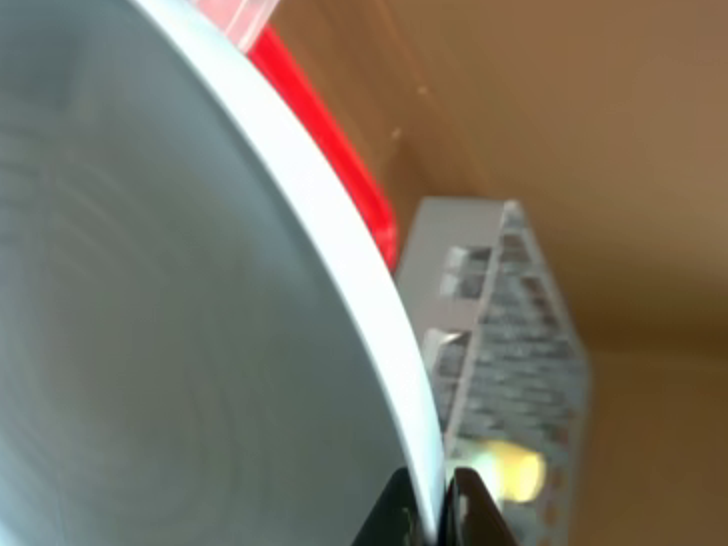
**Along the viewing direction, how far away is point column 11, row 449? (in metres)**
0.155 m

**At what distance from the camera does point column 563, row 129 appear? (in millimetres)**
720 mm

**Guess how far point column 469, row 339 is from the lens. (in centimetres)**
60.9 cm

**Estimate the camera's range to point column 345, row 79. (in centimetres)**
58.1 cm

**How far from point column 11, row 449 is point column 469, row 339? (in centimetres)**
48.8 cm

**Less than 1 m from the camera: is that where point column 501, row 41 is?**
yes

